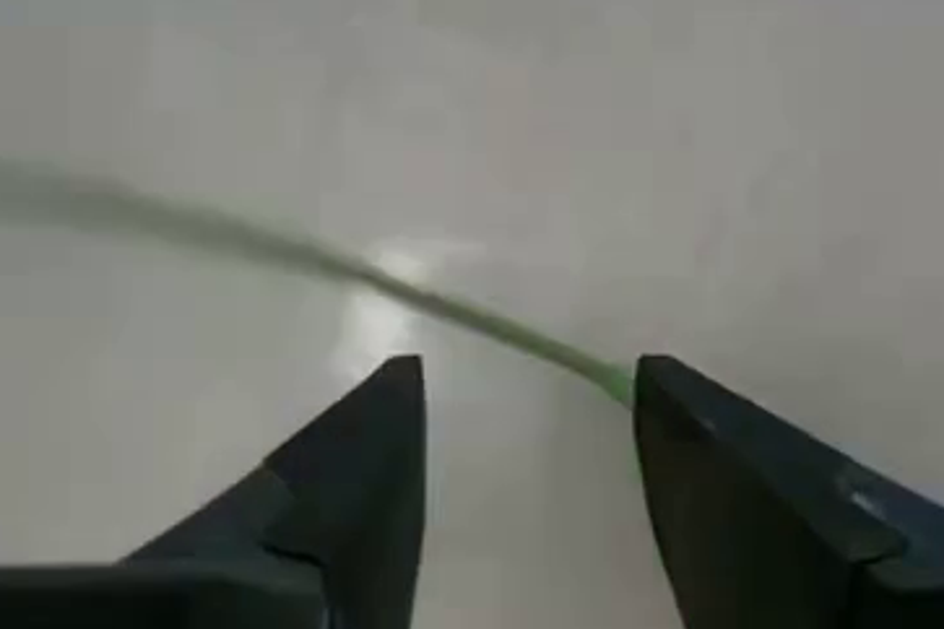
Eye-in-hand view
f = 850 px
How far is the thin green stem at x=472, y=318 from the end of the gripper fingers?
approx. 3.0 in
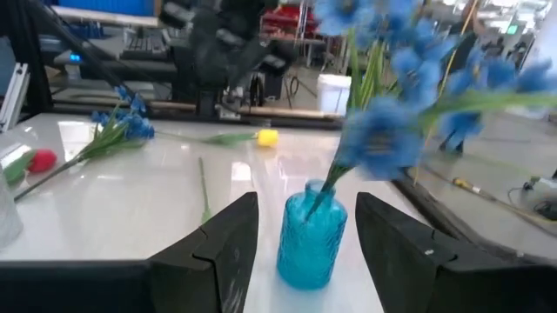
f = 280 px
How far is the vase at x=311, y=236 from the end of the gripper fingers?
approx. 6.6 in
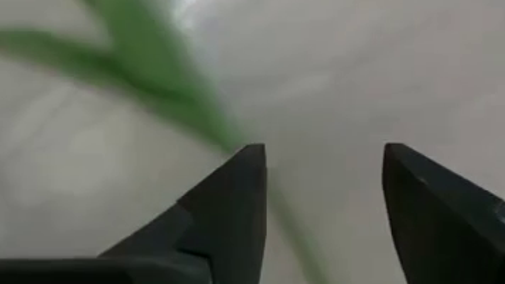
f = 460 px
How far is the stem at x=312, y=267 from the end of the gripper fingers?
approx. 3.4 in
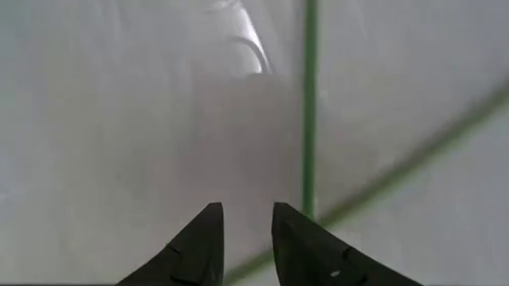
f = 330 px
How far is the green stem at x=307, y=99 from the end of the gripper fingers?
approx. 2.0 in
